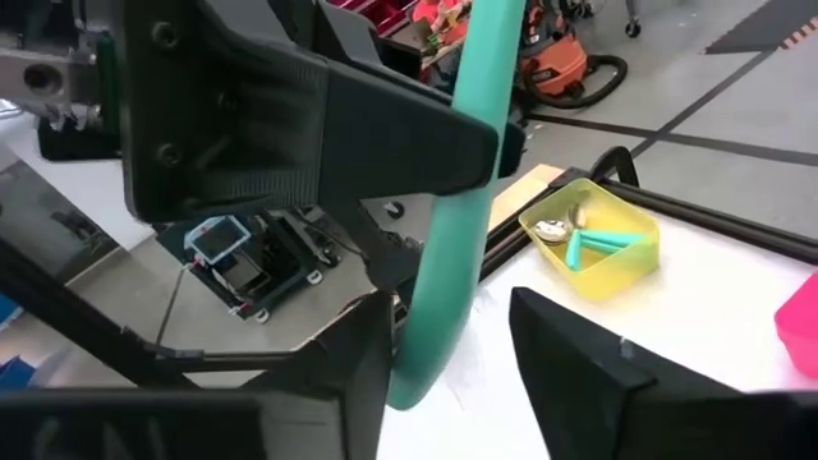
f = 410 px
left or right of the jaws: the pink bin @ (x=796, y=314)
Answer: right
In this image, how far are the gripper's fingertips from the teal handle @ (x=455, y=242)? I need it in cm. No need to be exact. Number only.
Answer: 2
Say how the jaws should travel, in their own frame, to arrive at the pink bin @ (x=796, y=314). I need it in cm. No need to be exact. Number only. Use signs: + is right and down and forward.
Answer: [34, 15, 23]
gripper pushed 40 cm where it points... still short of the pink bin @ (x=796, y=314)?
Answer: nope
